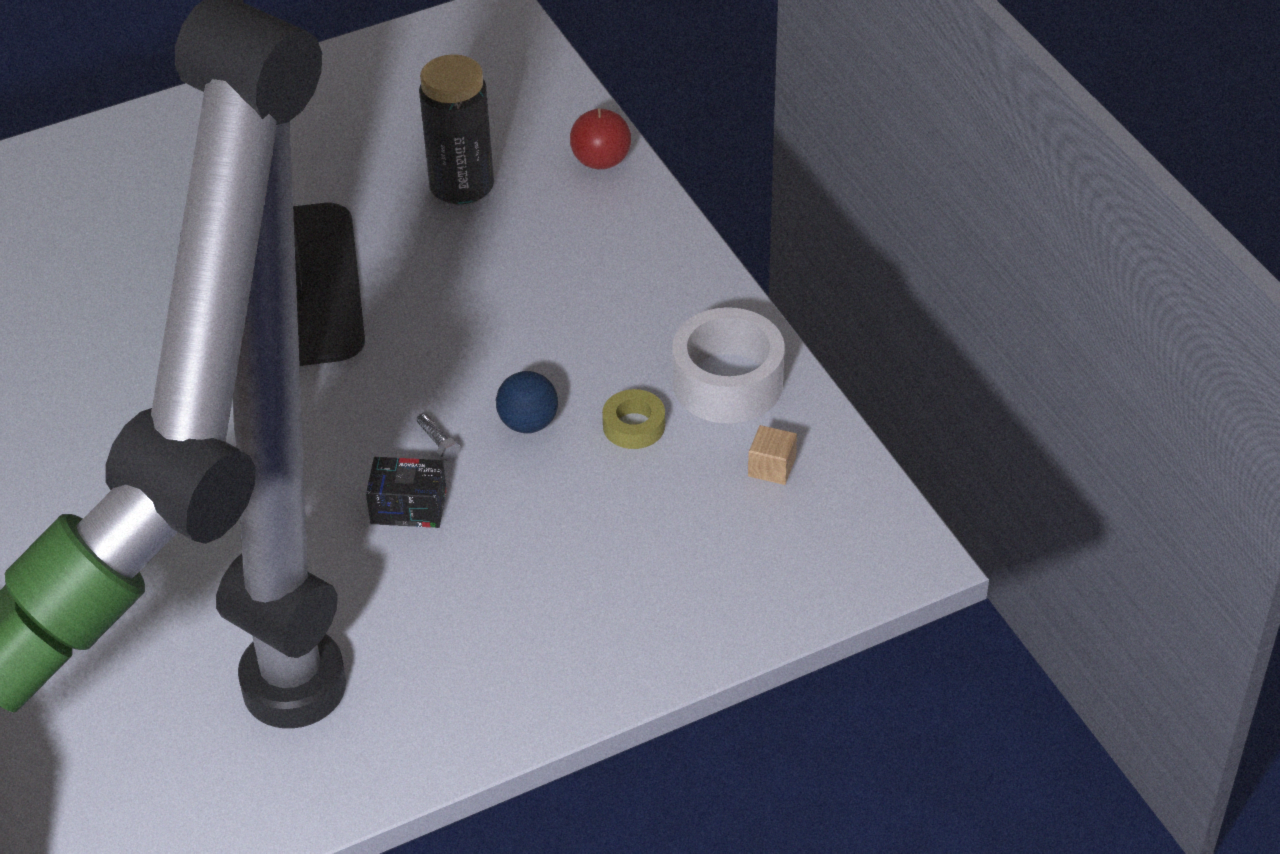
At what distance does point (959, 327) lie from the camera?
2.70 m

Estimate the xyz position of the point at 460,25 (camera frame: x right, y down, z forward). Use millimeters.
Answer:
(-195, -437, 2578)

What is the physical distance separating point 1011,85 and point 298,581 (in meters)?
0.97

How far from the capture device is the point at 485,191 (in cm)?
237.3

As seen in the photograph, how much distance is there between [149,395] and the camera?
220.2 centimetres

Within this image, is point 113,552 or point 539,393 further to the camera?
point 539,393

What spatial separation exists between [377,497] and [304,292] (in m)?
0.30

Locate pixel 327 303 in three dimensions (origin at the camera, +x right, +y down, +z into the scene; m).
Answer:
(-0.299, -0.118, 2.268)

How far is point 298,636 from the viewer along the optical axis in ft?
6.11

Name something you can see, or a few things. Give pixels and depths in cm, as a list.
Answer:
- bolt [439, 437]: 214.0 cm

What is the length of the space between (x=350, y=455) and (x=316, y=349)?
0.438ft

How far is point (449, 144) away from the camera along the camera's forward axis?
2313 millimetres

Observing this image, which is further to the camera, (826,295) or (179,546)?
(826,295)

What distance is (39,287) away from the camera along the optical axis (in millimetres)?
2305

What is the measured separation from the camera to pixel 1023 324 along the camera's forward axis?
255.7 centimetres

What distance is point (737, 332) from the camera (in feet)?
7.23

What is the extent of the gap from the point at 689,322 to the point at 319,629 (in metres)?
0.50
